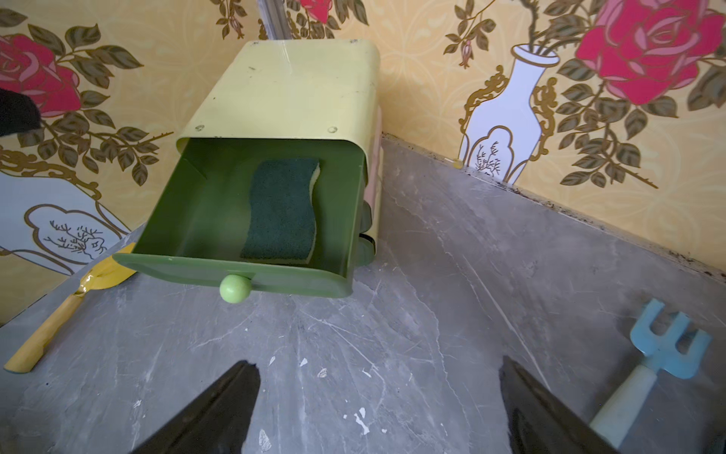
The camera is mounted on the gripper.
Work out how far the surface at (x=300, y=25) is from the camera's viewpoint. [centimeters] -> 57.3cm.
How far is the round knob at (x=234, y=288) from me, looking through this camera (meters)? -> 0.208m.
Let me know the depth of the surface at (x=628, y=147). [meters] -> 0.375m.
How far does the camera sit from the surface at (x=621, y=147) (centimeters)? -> 38.0cm.
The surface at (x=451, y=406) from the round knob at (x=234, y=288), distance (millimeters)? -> 278mm.
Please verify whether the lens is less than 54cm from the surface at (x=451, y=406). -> Yes.
